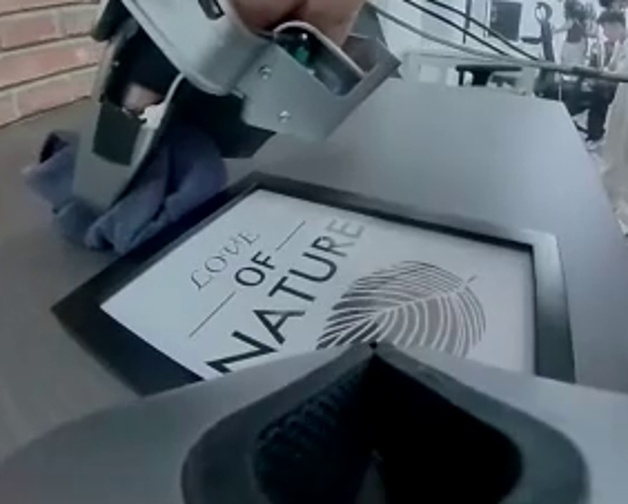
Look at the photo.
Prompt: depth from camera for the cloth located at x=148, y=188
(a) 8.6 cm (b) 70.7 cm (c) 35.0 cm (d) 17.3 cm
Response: d

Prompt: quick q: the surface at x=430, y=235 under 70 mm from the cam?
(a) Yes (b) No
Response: b

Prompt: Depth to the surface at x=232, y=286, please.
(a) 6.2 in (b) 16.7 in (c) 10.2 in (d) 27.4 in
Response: a

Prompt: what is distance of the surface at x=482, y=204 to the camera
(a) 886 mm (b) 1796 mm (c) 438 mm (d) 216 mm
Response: d

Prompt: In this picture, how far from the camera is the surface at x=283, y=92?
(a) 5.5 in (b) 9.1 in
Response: a

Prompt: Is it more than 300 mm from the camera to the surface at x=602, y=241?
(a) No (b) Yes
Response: a

